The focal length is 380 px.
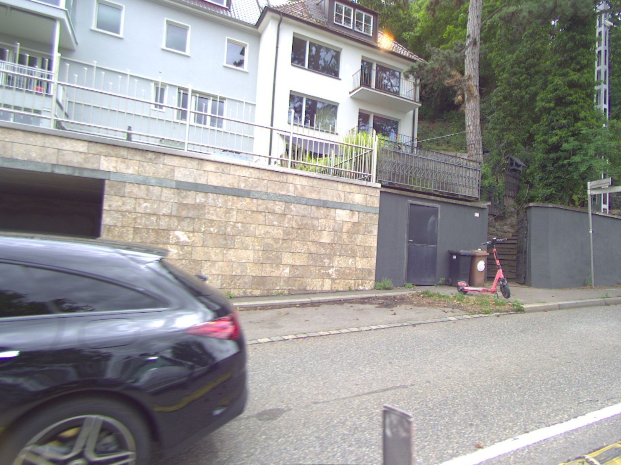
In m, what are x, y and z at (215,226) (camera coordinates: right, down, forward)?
(-1.85, -0.11, 7.55)

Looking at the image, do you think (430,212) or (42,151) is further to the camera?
(430,212)

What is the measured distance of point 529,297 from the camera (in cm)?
794

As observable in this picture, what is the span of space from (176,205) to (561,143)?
1082 centimetres

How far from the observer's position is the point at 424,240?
382 inches

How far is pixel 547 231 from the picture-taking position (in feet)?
33.3

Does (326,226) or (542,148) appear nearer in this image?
(326,226)

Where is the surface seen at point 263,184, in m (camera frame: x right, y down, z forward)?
(-0.95, -0.95, 7.93)

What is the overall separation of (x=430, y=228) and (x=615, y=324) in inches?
174

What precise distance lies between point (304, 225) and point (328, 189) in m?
0.97

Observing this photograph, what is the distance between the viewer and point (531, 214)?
401 inches

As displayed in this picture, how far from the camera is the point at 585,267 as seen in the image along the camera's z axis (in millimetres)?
10419

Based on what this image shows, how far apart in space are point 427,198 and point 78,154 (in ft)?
25.3

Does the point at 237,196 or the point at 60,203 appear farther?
the point at 60,203

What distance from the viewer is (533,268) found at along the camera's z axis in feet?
33.0

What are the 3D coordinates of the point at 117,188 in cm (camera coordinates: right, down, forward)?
(-337, -75, 684)

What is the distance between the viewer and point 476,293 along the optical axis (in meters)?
8.18

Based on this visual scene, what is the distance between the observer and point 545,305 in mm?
7666

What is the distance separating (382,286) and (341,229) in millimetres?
1651

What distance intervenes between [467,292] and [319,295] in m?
3.30

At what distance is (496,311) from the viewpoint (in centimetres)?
701

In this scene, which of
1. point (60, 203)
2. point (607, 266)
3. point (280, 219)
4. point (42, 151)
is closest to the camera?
point (42, 151)

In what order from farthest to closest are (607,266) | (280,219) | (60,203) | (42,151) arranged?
1. (60,203)
2. (607,266)
3. (280,219)
4. (42,151)
